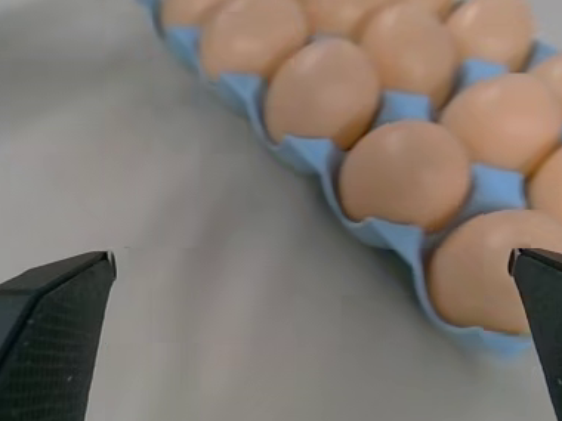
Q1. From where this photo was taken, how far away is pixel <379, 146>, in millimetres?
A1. 197 mm

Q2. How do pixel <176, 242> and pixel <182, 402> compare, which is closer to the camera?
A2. pixel <182, 402>

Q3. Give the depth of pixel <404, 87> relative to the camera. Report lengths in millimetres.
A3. 235 mm

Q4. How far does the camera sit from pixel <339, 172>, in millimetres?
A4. 215 mm

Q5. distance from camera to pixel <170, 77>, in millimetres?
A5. 295 mm

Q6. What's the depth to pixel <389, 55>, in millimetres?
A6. 237 mm

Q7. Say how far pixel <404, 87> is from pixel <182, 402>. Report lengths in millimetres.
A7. 147 mm

